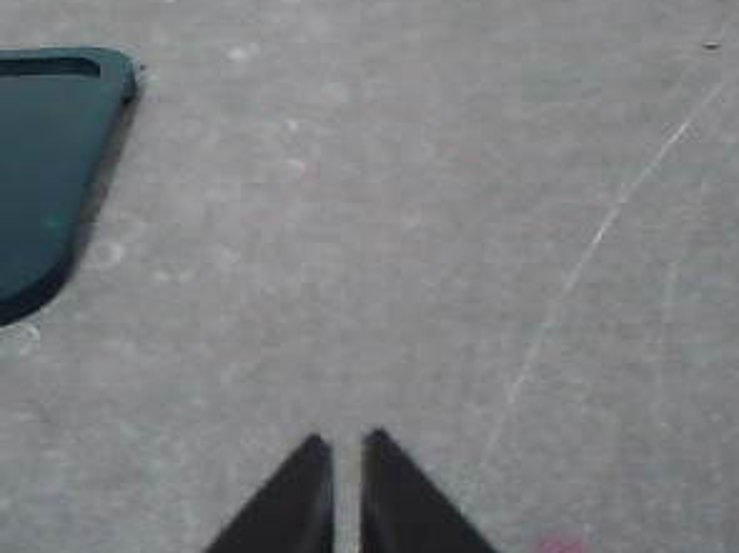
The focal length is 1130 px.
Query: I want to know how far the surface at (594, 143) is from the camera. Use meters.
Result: Its depth is about 0.386 m.
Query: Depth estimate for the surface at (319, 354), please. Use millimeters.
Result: Close to 306 mm.
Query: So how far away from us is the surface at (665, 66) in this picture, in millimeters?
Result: Estimated at 428 mm.
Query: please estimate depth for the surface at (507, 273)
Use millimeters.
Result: That's 331 mm.
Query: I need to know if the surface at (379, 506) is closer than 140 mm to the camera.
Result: Yes.
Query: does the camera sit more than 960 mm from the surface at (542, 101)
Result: No.
